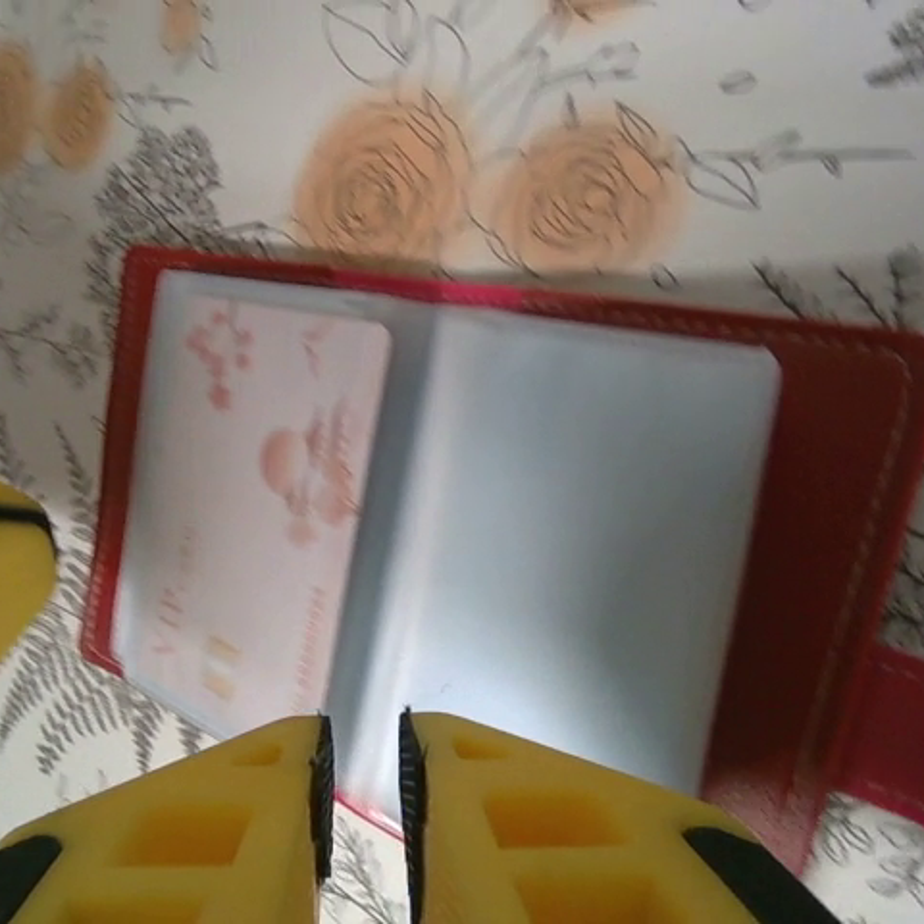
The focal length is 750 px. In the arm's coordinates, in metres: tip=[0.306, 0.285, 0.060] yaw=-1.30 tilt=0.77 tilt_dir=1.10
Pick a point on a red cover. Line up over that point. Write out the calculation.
Red cover: pixel (863, 385)
Spot straight below the gripper: (499, 683)
Error right in the image ≈ 0.052 m
Error up in the image ≈ 0.046 m
Image right, in the arm's axes = (cos(yaw), sin(yaw)) = (cos(-1.30), sin(-1.30)) = (0.267, -0.964)
Image up, in the arm's axes = (-sin(yaw), cos(yaw)) = (0.964, 0.267)
Move = error right × image right + error up × image up = 0.052 × (0.267, -0.964) + 0.046 × (0.964, 0.267) = (0.058, -0.038) m
Goal = tip + move = (0.306, 0.285) + (0.058, -0.038) = (0.364, 0.247) m
Distance to move = √(0.058² + (-0.038)²) = 0.069 m
Lined up before the move (within 0.02 m)? 0.069 ≥ 0.02, so no
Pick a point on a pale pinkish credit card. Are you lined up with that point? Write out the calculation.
Pale pinkish credit card: pixel (264, 395)
Spot straight below the gripper: (499, 683)
Error right in the image ≈ -0.045 m
Error up in the image ≈ 0.052 m
Image right, in the arm's axes = (cos(yaw), sin(yaw)) = (cos(-1.30), sin(-1.30)) = (0.267, -0.964)
Image up, in the arm's axes = (-sin(yaw), cos(yaw)) = (0.964, 0.267)
Move = error right × image right + error up × image up = -0.045 × (0.267, -0.964) + 0.052 × (0.964, 0.267) = (0.038, 0.057) m
Goal = tip + move = (0.306, 0.285) + (0.038, 0.057) = (0.344, 0.342) m
Distance to move = √(0.038² + 0.057²) = 0.069 m
Lined up (within 0.02 m)? 0.069 ≥ 0.02, so no
